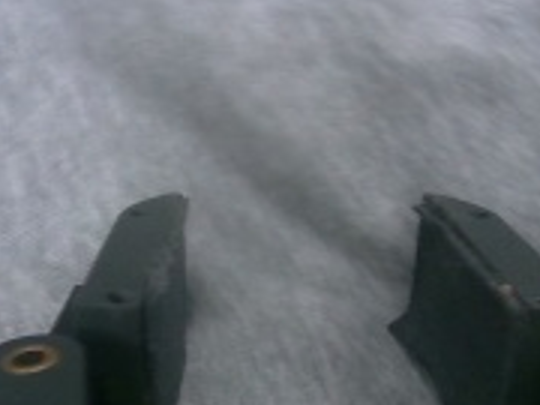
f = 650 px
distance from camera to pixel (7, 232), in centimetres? Somewhere near 9.8 centimetres.
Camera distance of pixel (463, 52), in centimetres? Close to 10.9 centimetres.
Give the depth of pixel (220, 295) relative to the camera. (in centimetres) The depth is 9.6 centimetres.
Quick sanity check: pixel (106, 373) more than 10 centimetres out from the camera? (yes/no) no
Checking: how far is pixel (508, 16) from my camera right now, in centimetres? Depth: 11.3 centimetres.
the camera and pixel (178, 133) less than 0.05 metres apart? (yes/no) no
